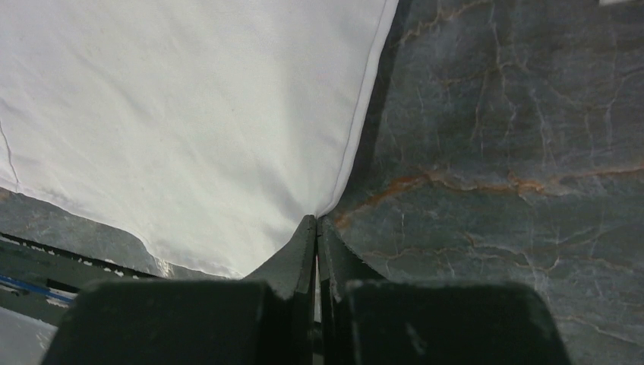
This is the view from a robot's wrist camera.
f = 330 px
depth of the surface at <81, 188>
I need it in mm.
221 mm.

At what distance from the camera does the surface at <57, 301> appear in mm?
320 mm.

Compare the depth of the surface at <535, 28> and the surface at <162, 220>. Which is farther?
The surface at <162, 220>.

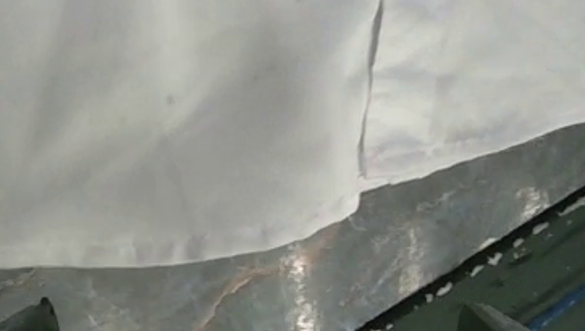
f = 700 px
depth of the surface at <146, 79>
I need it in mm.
177 mm.

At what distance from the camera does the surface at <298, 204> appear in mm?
223 mm.

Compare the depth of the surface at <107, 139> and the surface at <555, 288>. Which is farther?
The surface at <555, 288>.

